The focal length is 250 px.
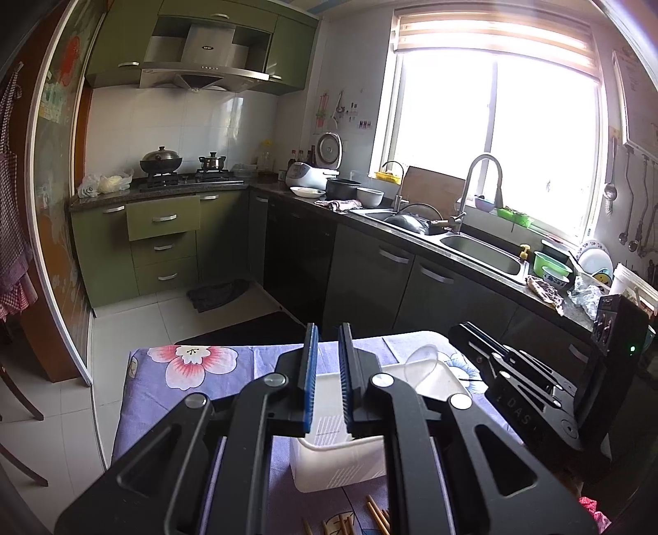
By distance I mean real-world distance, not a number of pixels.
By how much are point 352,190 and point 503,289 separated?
94.4cm

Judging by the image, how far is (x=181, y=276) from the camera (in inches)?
61.65

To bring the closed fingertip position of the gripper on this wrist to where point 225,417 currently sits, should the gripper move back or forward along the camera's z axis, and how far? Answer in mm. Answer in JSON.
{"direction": "back", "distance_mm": 65}

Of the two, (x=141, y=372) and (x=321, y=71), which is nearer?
(x=141, y=372)

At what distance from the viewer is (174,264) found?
58.79 inches

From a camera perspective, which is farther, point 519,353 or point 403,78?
point 403,78

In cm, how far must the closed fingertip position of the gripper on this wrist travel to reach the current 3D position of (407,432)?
7.9

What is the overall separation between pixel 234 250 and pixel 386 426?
1863 millimetres

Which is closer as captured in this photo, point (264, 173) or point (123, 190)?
point (123, 190)

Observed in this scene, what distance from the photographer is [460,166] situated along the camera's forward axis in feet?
4.098

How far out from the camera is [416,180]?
1335mm

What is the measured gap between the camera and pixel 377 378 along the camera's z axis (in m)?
0.078

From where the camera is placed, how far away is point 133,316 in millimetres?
1319

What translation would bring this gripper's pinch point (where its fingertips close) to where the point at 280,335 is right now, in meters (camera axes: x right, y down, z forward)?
(-0.280, 0.359, 1.342)

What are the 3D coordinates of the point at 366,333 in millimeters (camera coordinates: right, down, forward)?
(180, 286, 1110)

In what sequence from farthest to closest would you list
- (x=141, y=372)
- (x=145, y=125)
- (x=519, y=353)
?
(x=145, y=125) → (x=141, y=372) → (x=519, y=353)

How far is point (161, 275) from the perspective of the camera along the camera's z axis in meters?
1.455

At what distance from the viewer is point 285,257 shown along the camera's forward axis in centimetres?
148.8

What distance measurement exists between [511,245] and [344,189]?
0.934 meters

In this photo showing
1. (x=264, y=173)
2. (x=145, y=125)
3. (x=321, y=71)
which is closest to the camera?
(x=145, y=125)

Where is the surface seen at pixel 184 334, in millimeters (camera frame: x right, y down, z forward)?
(-858, 389, 1319)

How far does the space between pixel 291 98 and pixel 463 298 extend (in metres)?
2.106

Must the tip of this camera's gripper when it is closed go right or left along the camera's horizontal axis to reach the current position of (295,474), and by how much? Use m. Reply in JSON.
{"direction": "left", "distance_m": 0.027}

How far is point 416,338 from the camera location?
1.606 feet

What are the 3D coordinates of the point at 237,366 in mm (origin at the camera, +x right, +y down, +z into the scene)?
(-141, 151, 360)

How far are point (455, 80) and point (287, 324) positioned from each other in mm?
1911

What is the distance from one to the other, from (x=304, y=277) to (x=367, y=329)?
1.582 ft
